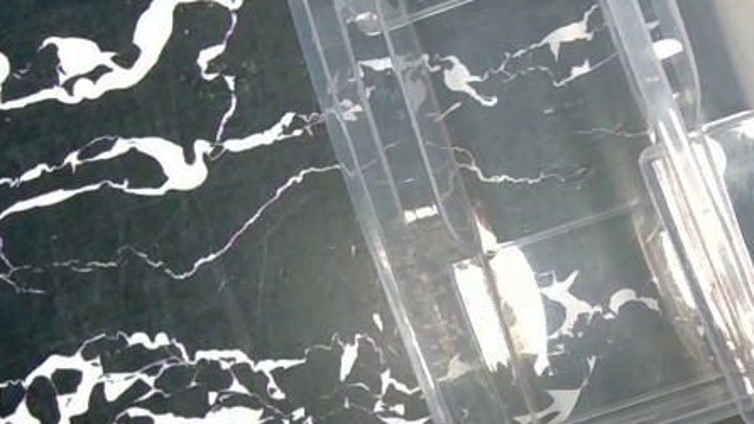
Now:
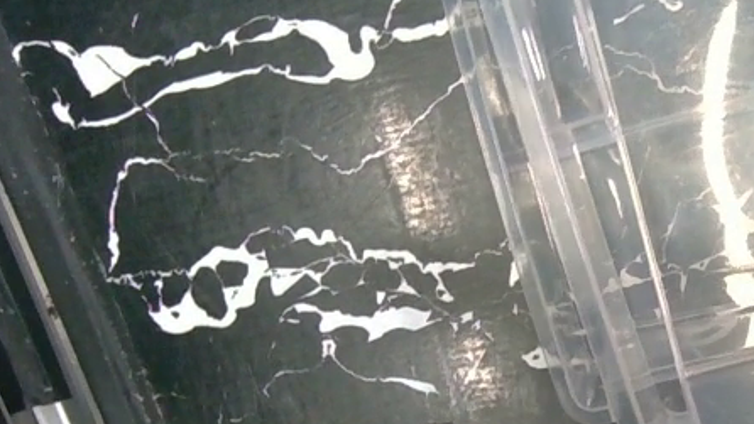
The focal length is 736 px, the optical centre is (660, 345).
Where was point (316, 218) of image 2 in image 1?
[150, 323]
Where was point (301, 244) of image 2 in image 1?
[135, 348]
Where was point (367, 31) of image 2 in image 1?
[200, 144]
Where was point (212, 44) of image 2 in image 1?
[55, 165]
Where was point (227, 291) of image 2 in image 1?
[61, 399]
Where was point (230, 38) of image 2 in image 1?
[73, 158]
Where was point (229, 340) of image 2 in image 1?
out of view
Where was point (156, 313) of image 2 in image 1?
out of view
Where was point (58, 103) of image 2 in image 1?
out of view
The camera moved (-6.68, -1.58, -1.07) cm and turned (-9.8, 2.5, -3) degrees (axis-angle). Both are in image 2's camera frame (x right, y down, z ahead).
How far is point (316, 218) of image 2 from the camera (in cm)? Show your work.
In image 1: (150, 323)
Lens distortion: small
Without the rotation = (150, 323) rotated by (9.8, -2.5, 3) degrees = (93, 163)
Parallax in x = 93 − 316 = -223 px
Pixels from centre = 93 − 660 = -567 px
Depth = (focal length × move right − pixels from centre × move ahead) / parallax = (736 × (-6.68) − (-567) × (-1.07)) / (-223) = (-4916.48 − 606.69) / (-223) = -5523.17 / (-223) = 24.8 cm
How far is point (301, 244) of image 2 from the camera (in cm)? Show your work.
In image 1: (135, 348)
Lens distortion: small
Without the rotation = (135, 348) rotated by (9.8, -2.5, 3) degrees = (79, 189)
Parallax in x = 79 − 301 = -222 px
Pixels from centre = 79 − 660 = -581 px
Depth = (focal length × move right − pixels from centre × move ahead) / parallax = (736 × (-6.68) − (-581) × (-1.07)) / (-222) = (-4916.48 − 621.67) / (-222) = -5538.15 / (-222) = 24.9 cm
